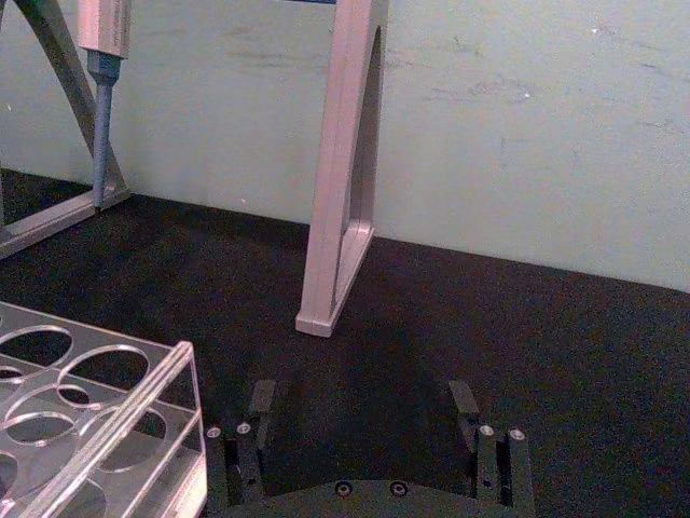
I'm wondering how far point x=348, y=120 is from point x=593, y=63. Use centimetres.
22.7 centimetres.
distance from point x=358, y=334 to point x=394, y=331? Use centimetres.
2.7 centimetres.
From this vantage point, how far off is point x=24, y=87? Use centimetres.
47.2 centimetres.
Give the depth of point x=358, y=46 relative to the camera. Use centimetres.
24.3 centimetres.
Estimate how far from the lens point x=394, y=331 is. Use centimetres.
31.1 centimetres.
